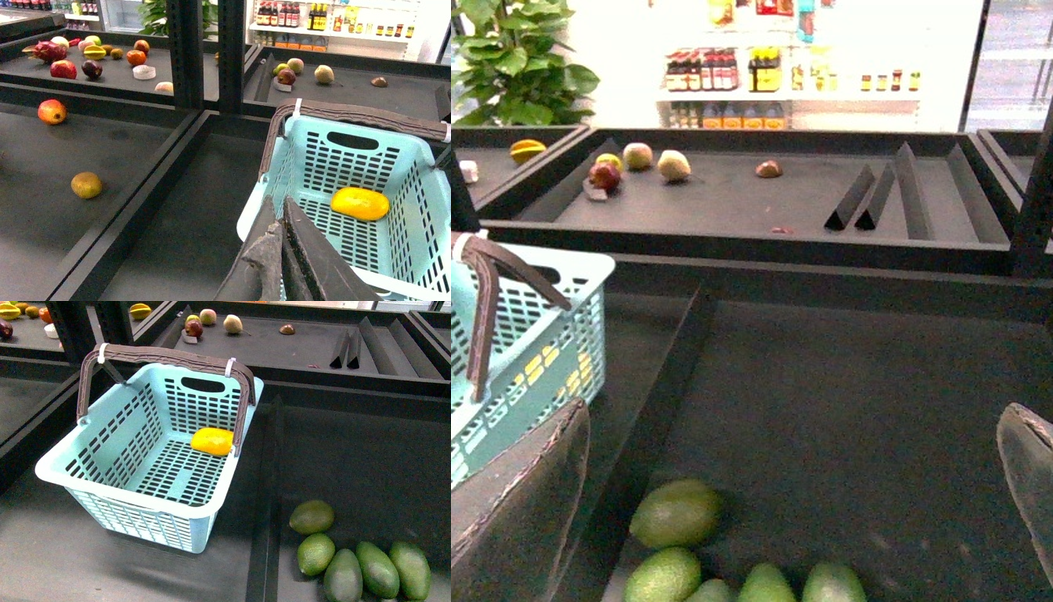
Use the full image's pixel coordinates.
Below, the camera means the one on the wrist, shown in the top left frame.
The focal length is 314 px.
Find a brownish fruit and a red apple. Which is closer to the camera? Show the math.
Brownish fruit: pixel (86, 184), depth ≈ 68.4 cm
Red apple: pixel (51, 110), depth ≈ 96.1 cm
Compare the depths: 68.4 < 96.1
Closer to the camera: brownish fruit
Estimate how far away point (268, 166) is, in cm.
47.3
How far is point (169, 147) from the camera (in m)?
0.784
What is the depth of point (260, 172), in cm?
47.4
